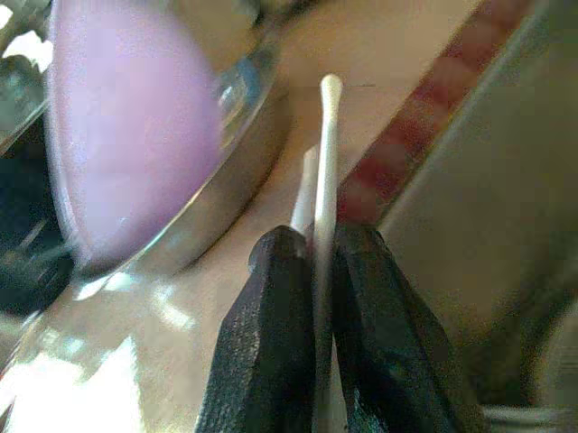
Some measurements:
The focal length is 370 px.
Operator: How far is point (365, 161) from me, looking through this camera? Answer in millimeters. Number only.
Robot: 134
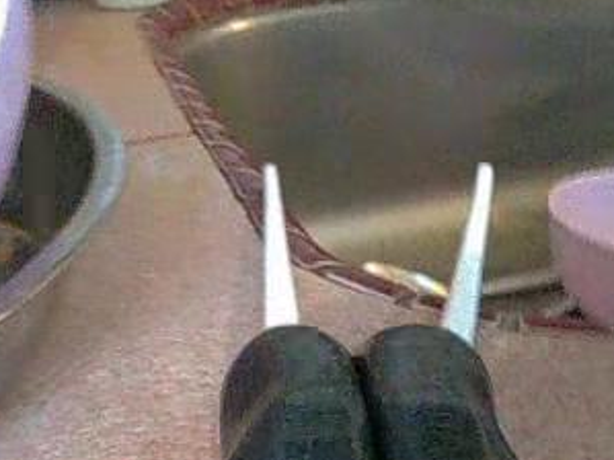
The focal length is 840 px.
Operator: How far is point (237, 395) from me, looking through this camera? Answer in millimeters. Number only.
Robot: 93
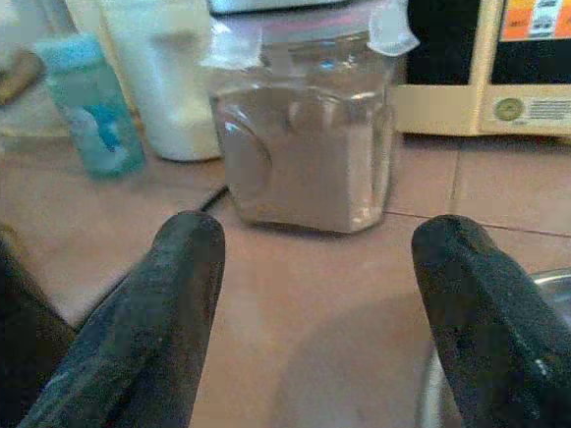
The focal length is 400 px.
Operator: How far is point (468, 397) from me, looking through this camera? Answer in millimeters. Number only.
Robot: 72
